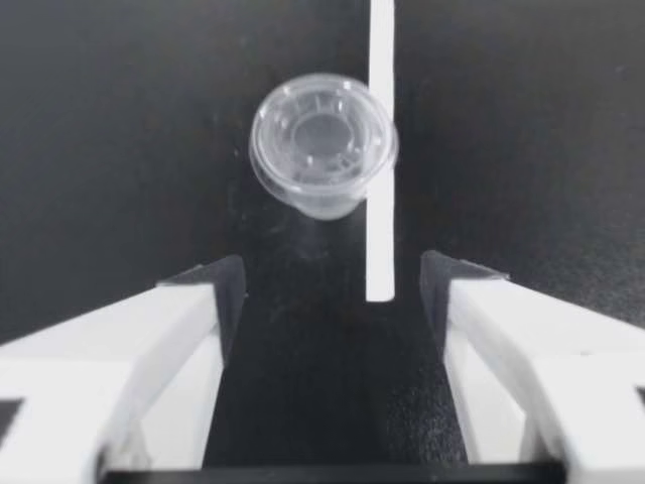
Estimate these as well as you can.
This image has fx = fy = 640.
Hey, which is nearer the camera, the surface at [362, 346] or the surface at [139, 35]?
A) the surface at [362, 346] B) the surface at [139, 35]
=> A
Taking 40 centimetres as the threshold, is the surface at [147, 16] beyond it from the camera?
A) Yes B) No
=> B
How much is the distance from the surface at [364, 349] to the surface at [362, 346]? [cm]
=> 0.1 centimetres
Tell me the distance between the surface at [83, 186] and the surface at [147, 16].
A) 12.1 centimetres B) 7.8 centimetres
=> B
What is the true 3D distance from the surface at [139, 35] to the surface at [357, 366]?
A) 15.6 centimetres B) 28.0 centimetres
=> A
